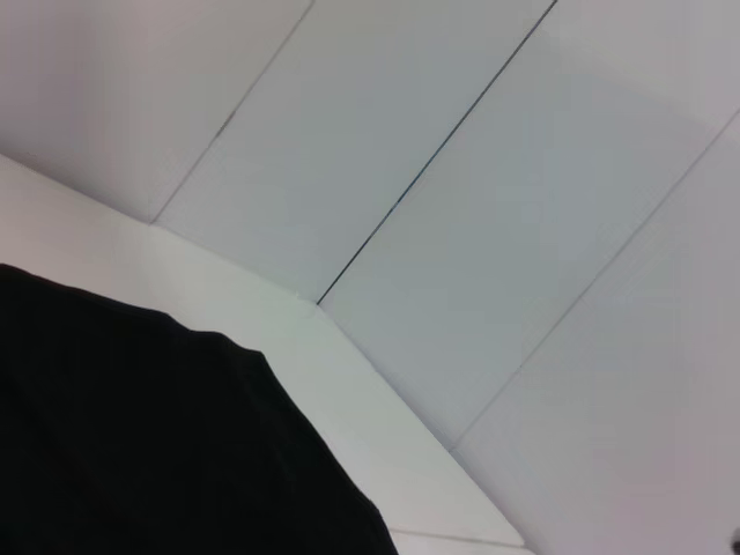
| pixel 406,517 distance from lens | 75 centimetres |
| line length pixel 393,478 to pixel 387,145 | 58 centimetres |
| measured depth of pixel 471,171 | 119 centimetres |
